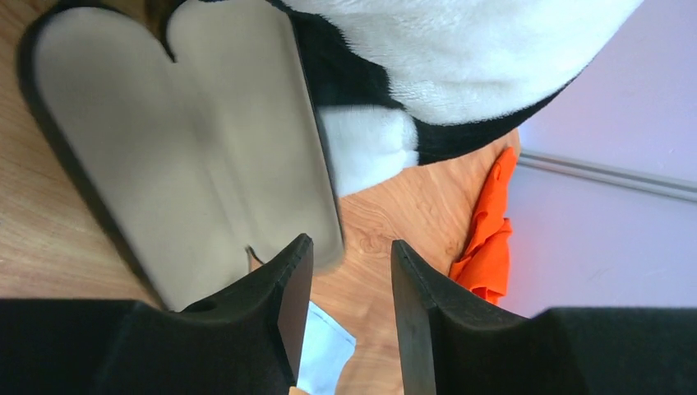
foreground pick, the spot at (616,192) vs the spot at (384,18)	The spot at (384,18).
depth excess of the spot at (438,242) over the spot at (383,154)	32.2 cm.
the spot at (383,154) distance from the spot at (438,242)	34.9 cm.
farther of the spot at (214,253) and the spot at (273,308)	The spot at (214,253).
